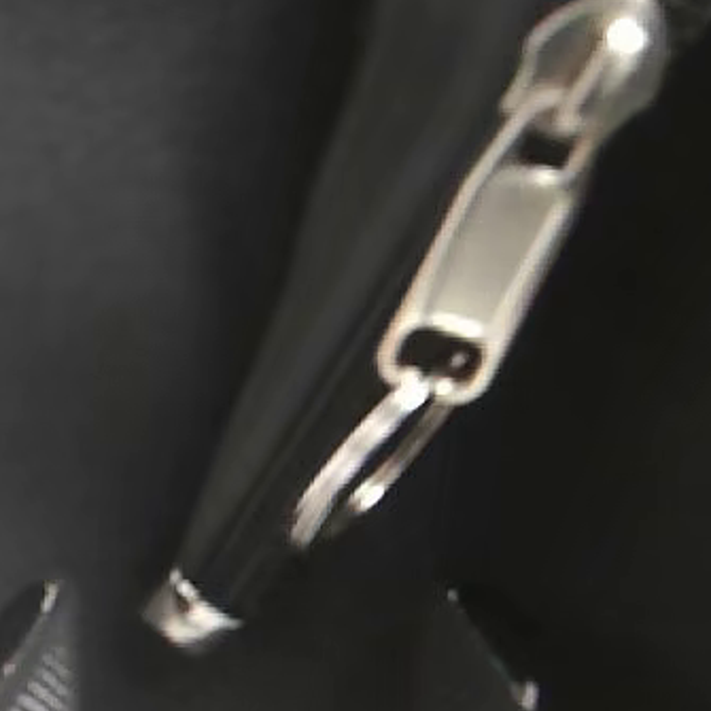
Distance of the bag at pixel (472,599) from the gripper fingertips? I need it in metres. Format: JSON
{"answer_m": 0.026}

Distance of the zipper at pixel (306,499) from the gripper fingertips? I need it in metres. Format: JSON
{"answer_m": 0.025}

